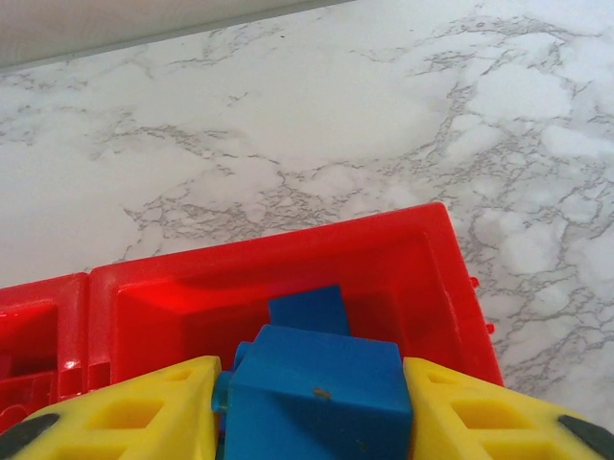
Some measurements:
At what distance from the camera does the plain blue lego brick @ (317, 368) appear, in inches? 3.3 in
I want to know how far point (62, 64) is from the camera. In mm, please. 266 mm
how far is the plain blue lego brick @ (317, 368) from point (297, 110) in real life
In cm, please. 18.5 cm
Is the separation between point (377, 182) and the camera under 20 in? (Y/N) Y
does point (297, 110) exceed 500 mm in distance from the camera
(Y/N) N
